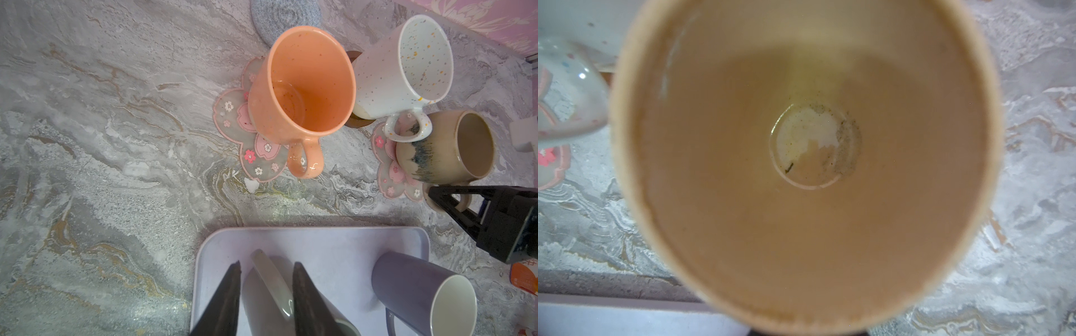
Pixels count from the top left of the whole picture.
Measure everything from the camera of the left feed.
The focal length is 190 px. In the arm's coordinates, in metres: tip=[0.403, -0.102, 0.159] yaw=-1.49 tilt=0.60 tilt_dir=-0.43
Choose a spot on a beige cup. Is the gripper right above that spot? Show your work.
Beige cup: pixel (446, 148)
Where the gripper would land: (226, 215)
Offset right in the image: about 0.261 m
Offset up in the image: about 0.078 m
Image right, in the arm's axes = (cos(yaw), sin(yaw)) = (cos(-1.49), sin(-1.49)) = (0.081, -0.997)
Image up, in the arm's axes = (-sin(yaw), cos(yaw)) = (0.997, 0.081)
Move = offset right * image right + offset up * image up = 0.261 * (0.081, -0.997) + 0.078 * (0.997, 0.081) = (0.099, -0.254) m
Target = tip + move = (0.403, -0.102) + (0.099, -0.254) = (0.502, -0.356) m
Length of the move = sqrt(0.099^2 + (-0.254)^2) = 0.273 m
Lined up (within 0.02 m)? 0.273 >= 0.02, so no
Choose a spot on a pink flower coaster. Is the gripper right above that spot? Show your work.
Pink flower coaster: pixel (390, 171)
Where the gripper would land: (226, 215)
Offset right in the image: about 0.271 m
Offset up in the image: about 0.052 m
Image right, in the arm's axes = (cos(yaw), sin(yaw)) = (cos(-1.49), sin(-1.49)) = (0.081, -0.997)
Image up, in the arm's axes = (-sin(yaw), cos(yaw)) = (0.997, 0.081)
Move = offset right * image right + offset up * image up = 0.271 * (0.081, -0.997) + 0.052 * (0.997, 0.081) = (0.074, -0.266) m
Target = tip + move = (0.403, -0.102) + (0.074, -0.266) = (0.477, -0.368) m
Length of the move = sqrt(0.074^2 + (-0.266)^2) = 0.276 m
Lined up (within 0.02 m)? 0.276 >= 0.02, so no
